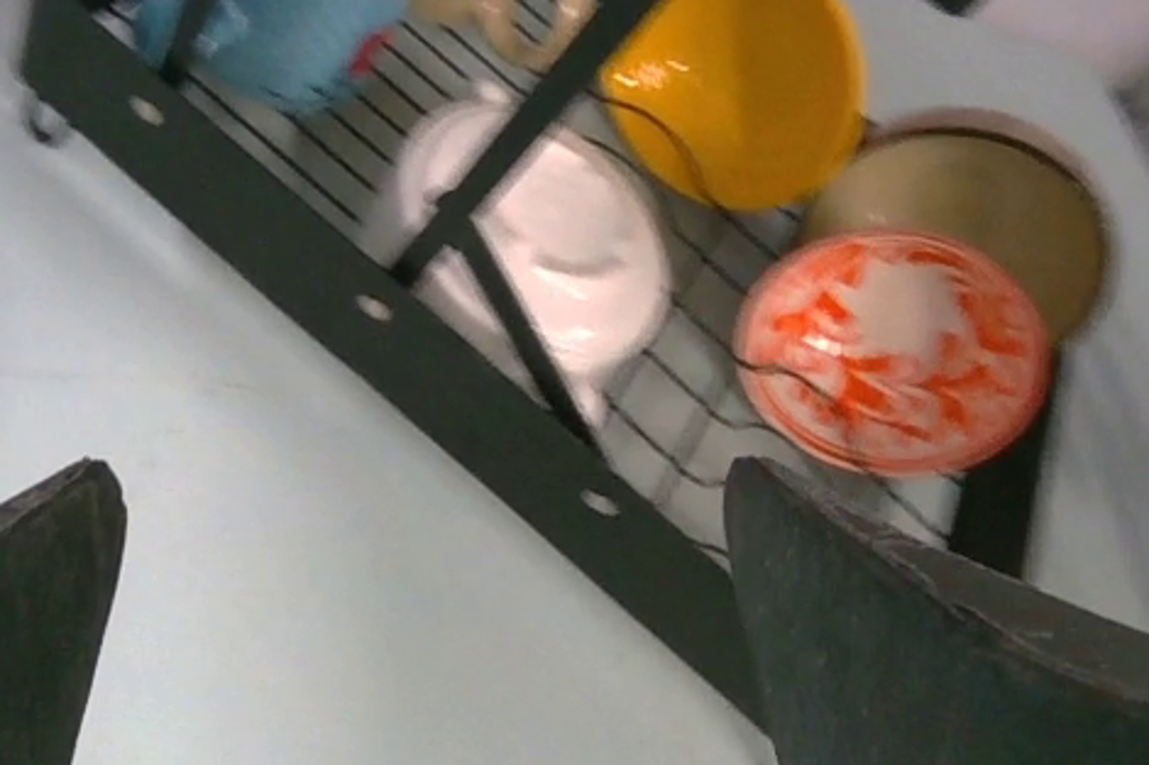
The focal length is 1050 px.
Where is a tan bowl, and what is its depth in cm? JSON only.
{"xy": [966, 177], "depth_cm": 43.2}
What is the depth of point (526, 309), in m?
0.31
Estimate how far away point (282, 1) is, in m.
0.36
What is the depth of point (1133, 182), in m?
0.78
